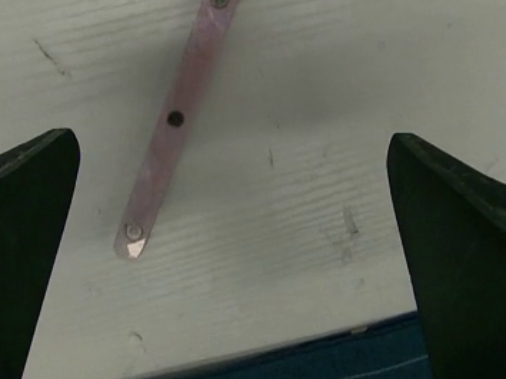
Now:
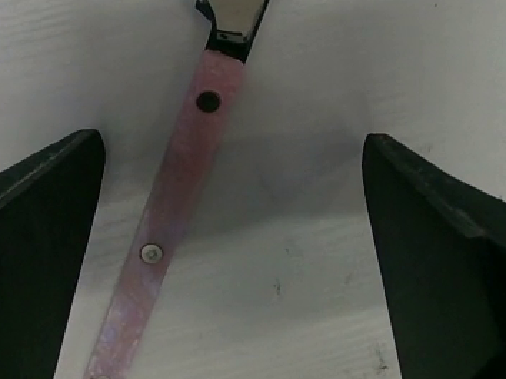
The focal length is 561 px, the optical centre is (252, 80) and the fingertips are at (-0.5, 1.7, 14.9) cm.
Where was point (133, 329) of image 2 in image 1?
[160, 185]
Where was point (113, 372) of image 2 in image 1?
[143, 221]
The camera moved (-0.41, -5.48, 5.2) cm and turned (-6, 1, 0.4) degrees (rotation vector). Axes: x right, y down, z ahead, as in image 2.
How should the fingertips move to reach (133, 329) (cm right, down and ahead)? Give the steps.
In image 1: (160, 185)
Lens distortion: small
Corrected for the turn = (160, 185) rotated by (6, -1, -0.4) degrees = (152, 126)
Shift in y = 126 - 329 = -203 px
Pixels from centre = 126 - 80 = 46 px
Depth = (focal length * move down - pixels from centre * move ahead) / shift = (561 * (-5.48) - 46 * 5.2) / (-203) = (-3074.28 - 239.2) / (-203) = -3313.48 / (-203) = 16.3 cm
Right of the camera = (x - centre x) * depth / focal length = (133 - 252) * 16.3 / 561 = -3.5 cm
Down from the camera = (y - centre y) * depth / focal length = (329 - 80) * 16.3 / 561 = 7.2 cm
From the fingertips = (right, down, depth) - fingertips = (-3.5, 7.2, 16.3) - (-0.5, 1.7, 14.9) = (-3.0, 5.5, 1.4) cm
Between the fingers? no
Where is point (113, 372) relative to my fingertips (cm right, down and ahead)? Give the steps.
In image 1: (143, 221)
Lens distortion: small
Corrected for the turn = (143, 221) rotated by (6, -1, -0.4) degrees = (136, 161)
Shift in y = 161 - 372 = -211 px
Pixels from centre = 161 - 80 = 81 px
Depth = (focal length * move down - pixels from centre * move ahead) / shift = (561 * (-5.48) - 81 * 5.2) / (-211) = (-3074.28 - 421.2) / (-211) = -3495.48 / (-211) = 16.6 cm
Right of the camera = (x - centre x) * depth / focal length = (113 - 252) * 16.6 / 561 = -4.1 cm
Down from the camera = (y - centre y) * depth / focal length = (372 - 80) * 16.6 / 561 = 8.6 cm
From the fingertips = (right, down, depth) - fingertips = (-4.1, 8.6, 16.6) - (-0.5, 1.7, 14.9) = (-3.6, 6.9, 1.7) cm
Between the fingers? no
